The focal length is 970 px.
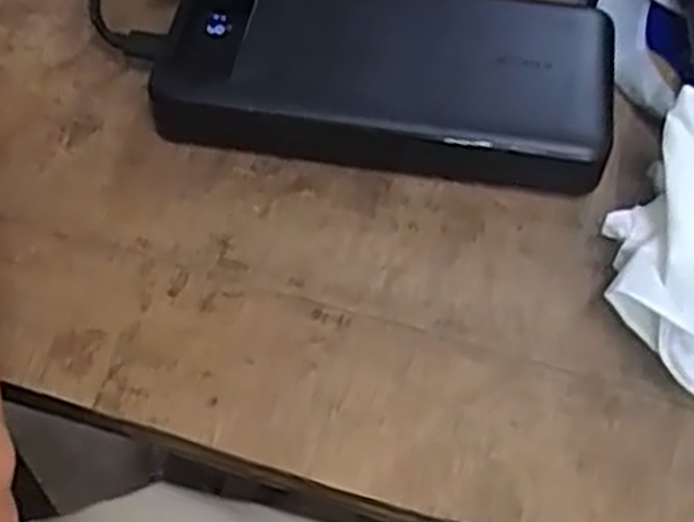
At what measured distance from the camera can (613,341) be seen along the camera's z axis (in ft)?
0.991

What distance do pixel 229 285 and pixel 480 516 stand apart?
104mm

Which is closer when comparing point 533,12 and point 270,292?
point 270,292

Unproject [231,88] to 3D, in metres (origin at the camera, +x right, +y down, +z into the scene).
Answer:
(-0.039, -0.058, 0.323)

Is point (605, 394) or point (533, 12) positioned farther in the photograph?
point (533, 12)

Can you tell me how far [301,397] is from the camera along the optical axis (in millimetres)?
292

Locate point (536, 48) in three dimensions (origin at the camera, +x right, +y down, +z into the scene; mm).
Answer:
(66, -73, 331)

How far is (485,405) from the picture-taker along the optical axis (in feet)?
0.957

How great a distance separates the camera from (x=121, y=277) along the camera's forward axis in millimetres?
313

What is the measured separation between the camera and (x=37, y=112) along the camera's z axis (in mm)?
350

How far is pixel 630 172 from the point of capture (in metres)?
0.338

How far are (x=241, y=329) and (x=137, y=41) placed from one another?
120 mm

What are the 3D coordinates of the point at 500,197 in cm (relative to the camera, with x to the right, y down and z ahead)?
(5.3, -2.2, 33.2)

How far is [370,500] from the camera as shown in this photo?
0.908ft

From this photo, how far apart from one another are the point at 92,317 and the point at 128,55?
105 millimetres

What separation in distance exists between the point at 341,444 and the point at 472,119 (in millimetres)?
115

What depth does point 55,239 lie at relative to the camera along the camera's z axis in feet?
1.049

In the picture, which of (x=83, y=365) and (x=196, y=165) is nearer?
(x=83, y=365)

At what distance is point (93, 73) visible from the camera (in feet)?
1.174

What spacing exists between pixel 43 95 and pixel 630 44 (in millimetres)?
221

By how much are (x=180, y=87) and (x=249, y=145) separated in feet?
0.103
